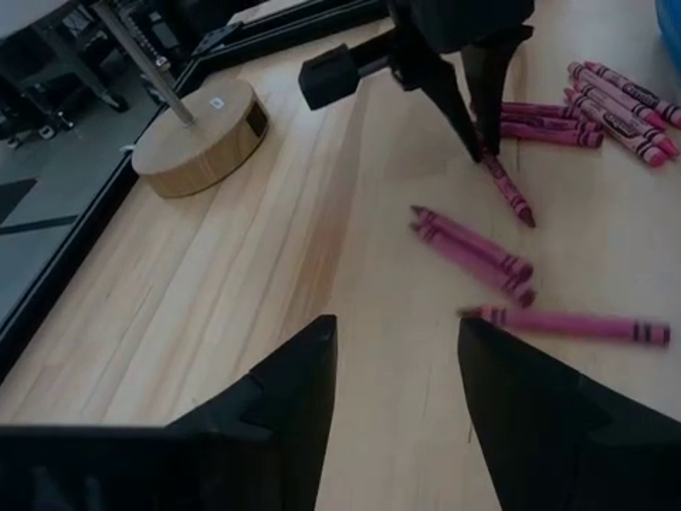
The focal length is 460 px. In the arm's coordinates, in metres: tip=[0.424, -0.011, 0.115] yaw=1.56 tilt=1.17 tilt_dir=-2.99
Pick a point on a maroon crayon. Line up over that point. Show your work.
Maroon crayon: at (646, 332)
Where the gripper would land: (487, 495)
Gap right in the image ~ 0.081 m
Gap up in the image ~ 0.055 m
Image right, in the arm's axes = (cos(yaw), sin(yaw)) = (cos(1.56), sin(1.56)) = (0.011, 1.000)
Image up, in the arm's axes = (-sin(yaw), cos(yaw)) = (-1.000, 0.011)
Move = gap right * image right + gap up * image up = 0.081 * (0.011, 1.000) + 0.055 * (-1.000, 0.011) = (-0.054, 0.082) m
Goal = tip + move = (0.424, -0.011) + (-0.054, 0.082) = (0.370, 0.071) m
Length of the move = sqrt((-0.054)**2 + 0.082**2) = 0.098 m
Lined up before the move (within 0.02 m)? 0.098 >= 0.02, so no
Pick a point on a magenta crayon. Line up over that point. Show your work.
Magenta crayon: at (674, 114)
Where the gripper would land: (487, 495)
Gap right in the image ~ 0.146 m
Gap up in the image ~ 0.178 m
Image right, in the arm's axes = (cos(yaw), sin(yaw)) = (cos(1.56), sin(1.56)) = (0.011, 1.000)
Image up, in the arm's axes = (-sin(yaw), cos(yaw)) = (-1.000, 0.011)
Move = gap right * image right + gap up * image up = 0.146 * (0.011, 1.000) + 0.178 * (-1.000, 0.011) = (-0.176, 0.148) m
Goal = tip + move = (0.424, -0.011) + (-0.176, 0.148) = (0.248, 0.137) m
Length of the move = sqrt((-0.176)**2 + 0.148**2) = 0.230 m
Lined up before the move (within 0.02 m)? 0.230 >= 0.02, so no
